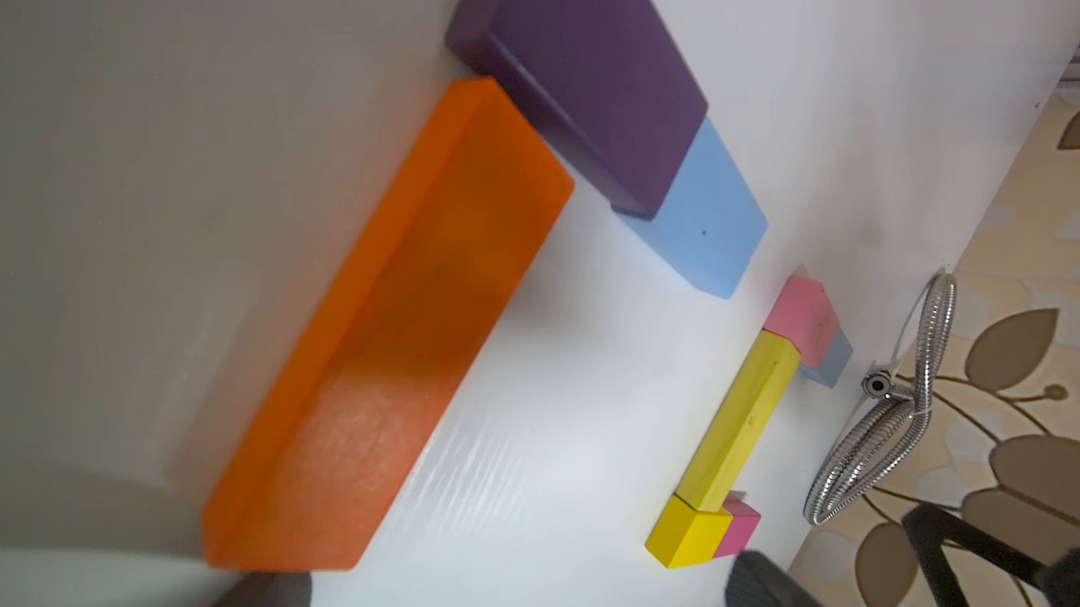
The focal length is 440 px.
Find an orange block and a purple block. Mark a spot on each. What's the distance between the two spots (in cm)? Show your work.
Orange block: pixel (475, 200), depth: about 7.9 cm
Purple block: pixel (556, 26), depth: about 7.5 cm
Offset across the image: about 3.0 cm
Depth offset = 7.9 - 7.5 = 0.4 cm
Straight-line distance = sqrt(offset across the image^2 + depth offset^2) = sqrt(3.0^2 + 0.4^2) = 3.0 cm
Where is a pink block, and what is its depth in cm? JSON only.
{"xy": [803, 319], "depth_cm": 20.7}
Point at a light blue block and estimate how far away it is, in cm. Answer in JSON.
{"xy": [838, 354], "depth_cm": 26.3}
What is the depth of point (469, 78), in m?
0.08
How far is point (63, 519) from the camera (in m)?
0.07
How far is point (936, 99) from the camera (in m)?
0.25
